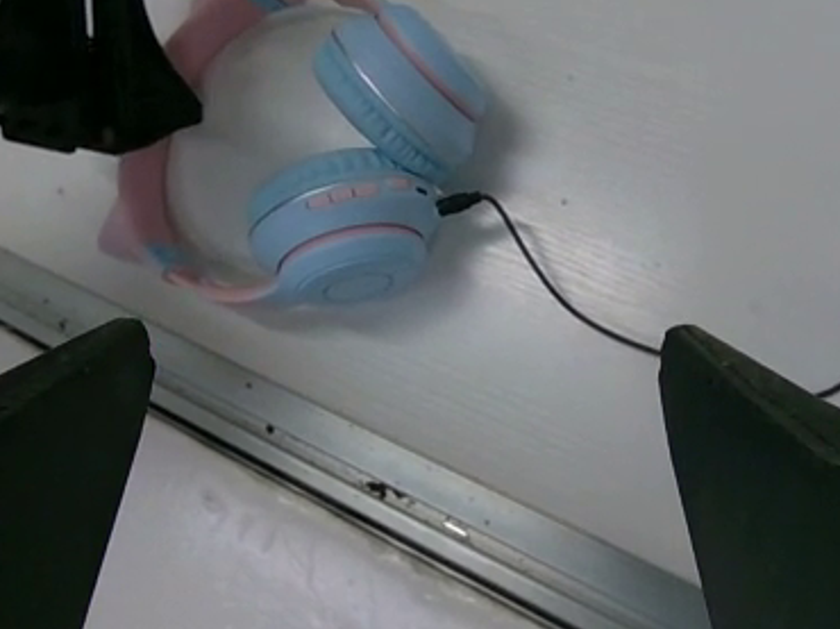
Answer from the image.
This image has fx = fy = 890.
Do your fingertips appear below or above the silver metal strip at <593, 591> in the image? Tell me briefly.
In the image, the fingertips are above the silver metal strip at <593, 591>.
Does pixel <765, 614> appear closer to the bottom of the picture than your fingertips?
Yes.
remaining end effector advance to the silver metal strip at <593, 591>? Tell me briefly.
Approximately 0.047 meters.
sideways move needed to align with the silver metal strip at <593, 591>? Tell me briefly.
0.074 meters right, roughly.
